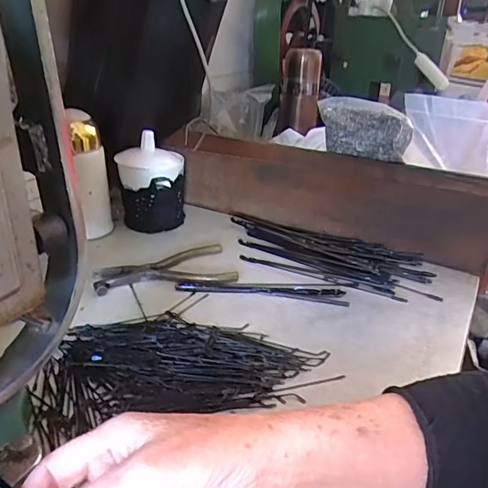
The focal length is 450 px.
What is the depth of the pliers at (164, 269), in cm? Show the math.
Edges: (93, 286), (237, 272)
Real size across the line of sight: about 16.9 cm
Apparent size = sqrt((237 - 93)^2 + (286 - 272)^2) = 145 px
Depth = focal length * real size / apparent size = 450 * 16.9 / 145 = 52.4 cm
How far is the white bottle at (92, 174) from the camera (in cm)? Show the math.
Edges: (80, 109), (101, 237)
Real size across the line of sight: about 16.5 cm
Apparent size = sqrt((101 - 80)^2 + (237 - 109)^2) = 130 px
Depth = focal length * real size / apparent size = 450 * 16.5 / 130 = 57.1 cm
